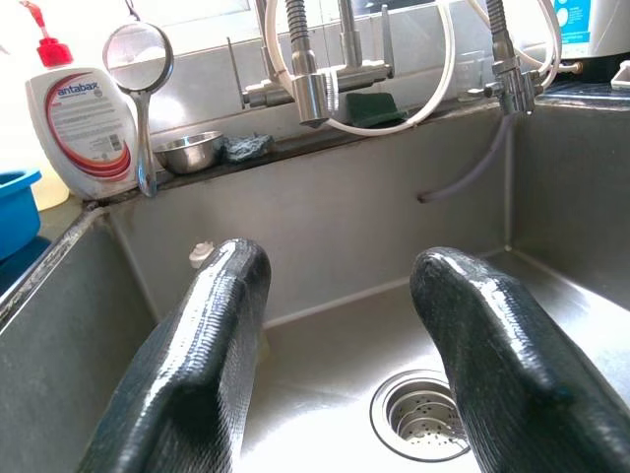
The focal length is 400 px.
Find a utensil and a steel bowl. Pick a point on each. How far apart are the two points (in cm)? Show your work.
Utensil: pixel (139, 59), depth ≈ 45.5 cm
Steel bowl: pixel (187, 155), depth ≈ 45.8 cm
Gap in the image plane ≈ 12.2 cm
Depth gap = 45.8 - 45.5 = 0.3 cm
Total distance = √(gap in the image plane² + depth gap²) = √(12.2² + 0.3²) = 12.2 cm
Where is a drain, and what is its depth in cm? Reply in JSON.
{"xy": [414, 416], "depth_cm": 41.8}
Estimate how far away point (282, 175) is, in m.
0.499
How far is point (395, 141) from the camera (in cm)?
51.9
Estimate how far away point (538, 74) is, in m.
0.410
